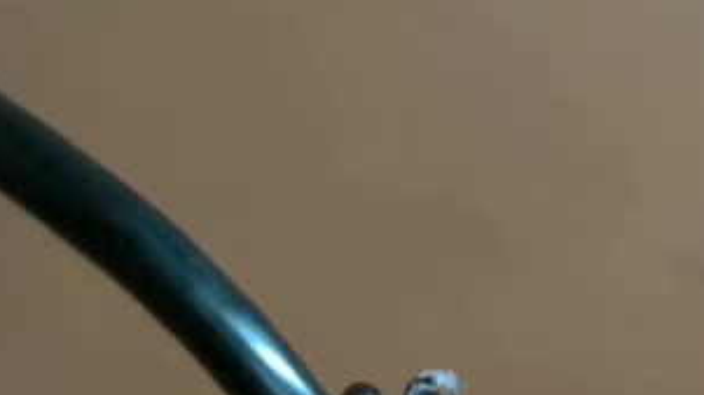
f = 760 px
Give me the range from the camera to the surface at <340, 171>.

33.3 centimetres

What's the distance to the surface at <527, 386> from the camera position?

47.7 centimetres

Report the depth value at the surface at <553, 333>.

43.8 centimetres

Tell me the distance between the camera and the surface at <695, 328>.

45.4 centimetres

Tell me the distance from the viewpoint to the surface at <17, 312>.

36.2 centimetres

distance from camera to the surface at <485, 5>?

29.1 centimetres

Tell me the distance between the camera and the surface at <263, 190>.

33.5 centimetres

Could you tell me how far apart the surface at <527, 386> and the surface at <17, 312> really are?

29.5 centimetres

